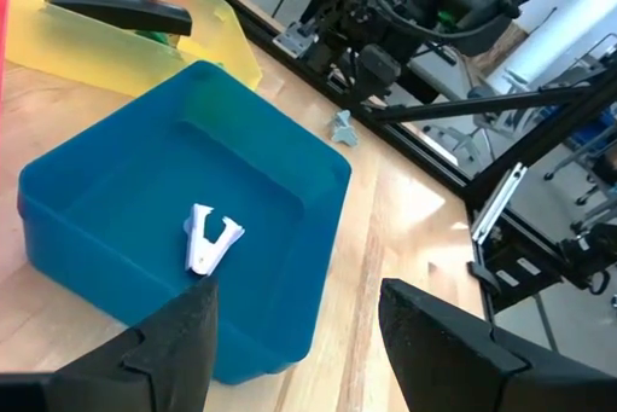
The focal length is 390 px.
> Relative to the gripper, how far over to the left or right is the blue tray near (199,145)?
Left 7.3 cm.
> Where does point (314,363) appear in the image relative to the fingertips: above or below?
Below.
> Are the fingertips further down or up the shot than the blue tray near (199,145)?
Down.
